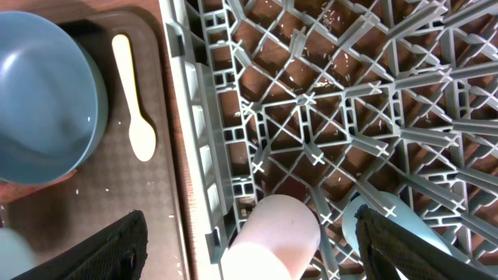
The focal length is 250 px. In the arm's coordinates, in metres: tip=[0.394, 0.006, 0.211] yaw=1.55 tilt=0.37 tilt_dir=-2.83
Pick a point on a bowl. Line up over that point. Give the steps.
Bowl: pixel (54, 109)
Where the gripper would land: (268, 156)
Offset right in the image ~ -0.290 m
Offset up in the image ~ 0.053 m
Image right, in the arm's axes = (cos(yaw), sin(yaw)) = (cos(1.55), sin(1.55)) = (0.021, 1.000)
Image up, in the arm's axes = (-sin(yaw), cos(yaw)) = (-1.000, 0.021)
Move = offset right * image right + offset up * image up = -0.290 * (0.021, 1.000) + 0.053 * (-1.000, 0.021) = (-0.059, -0.289) m
New position = tip + move = (0.394, 0.006) + (-0.059, -0.289) = (0.335, -0.283) m
Distance to move = sqrt((-0.059)**2 + (-0.289)**2) = 0.295 m
Lined up to begin with (within 0.02 m)? 0.295 >= 0.02, so no
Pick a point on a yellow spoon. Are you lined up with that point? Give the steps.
Yellow spoon: pixel (142, 134)
Where the gripper would land: (268, 156)
Offset right in the image ~ -0.161 m
Offset up in the image ~ 0.021 m
Image right, in the arm's axes = (cos(yaw), sin(yaw)) = (cos(1.55), sin(1.55)) = (0.021, 1.000)
Image up, in the arm's axes = (-sin(yaw), cos(yaw)) = (-1.000, 0.021)
Move = offset right * image right + offset up * image up = -0.161 * (0.021, 1.000) + 0.021 * (-1.000, 0.021) = (-0.024, -0.161) m
New position = tip + move = (0.394, 0.006) + (-0.024, -0.161) = (0.370, -0.155) m
Distance to move = sqrt((-0.024)**2 + (-0.161)**2) = 0.163 m
Lined up (within 0.02 m)? 0.163 >= 0.02, so no
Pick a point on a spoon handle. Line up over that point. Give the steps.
Spoon handle: pixel (121, 49)
Where the gripper would land: (268, 156)
Offset right in the image ~ -0.186 m
Offset up in the image ~ 0.128 m
Image right, in the arm's axes = (cos(yaw), sin(yaw)) = (cos(1.55), sin(1.55)) = (0.021, 1.000)
Image up, in the arm's axes = (-sin(yaw), cos(yaw)) = (-1.000, 0.021)
Move = offset right * image right + offset up * image up = -0.186 * (0.021, 1.000) + 0.128 * (-1.000, 0.021) = (-0.132, -0.183) m
New position = tip + move = (0.394, 0.006) + (-0.132, -0.183) = (0.262, -0.177) m
Distance to move = sqrt((-0.132)**2 + (-0.183)**2) = 0.226 m
Lined up to begin with (within 0.02 m)? 0.226 >= 0.02, so no
